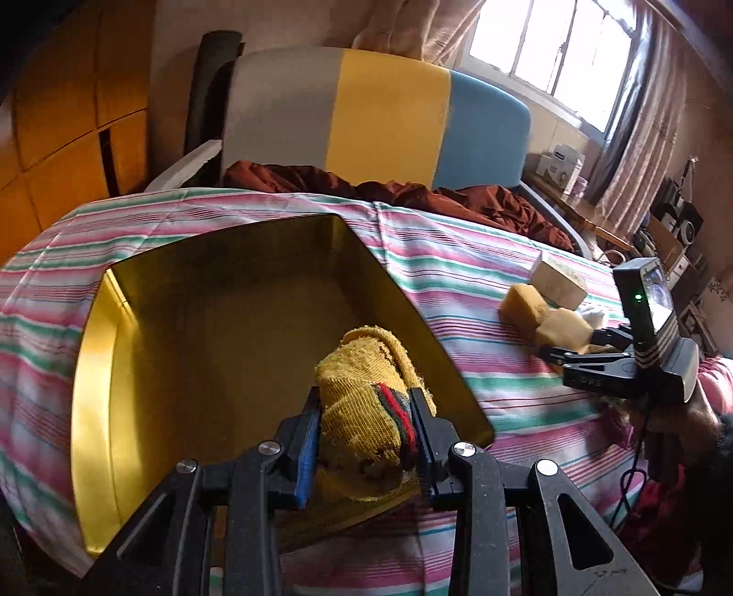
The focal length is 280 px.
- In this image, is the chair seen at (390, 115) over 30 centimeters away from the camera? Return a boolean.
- true
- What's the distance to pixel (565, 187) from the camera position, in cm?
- roughly 98.6 centimeters
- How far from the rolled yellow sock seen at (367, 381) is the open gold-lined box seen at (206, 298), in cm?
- roughly 23.1 centimeters
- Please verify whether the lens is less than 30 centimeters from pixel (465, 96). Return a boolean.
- false
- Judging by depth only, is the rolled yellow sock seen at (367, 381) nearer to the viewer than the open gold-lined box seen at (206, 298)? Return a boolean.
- true
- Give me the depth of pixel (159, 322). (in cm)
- roughly 22.9 centimeters
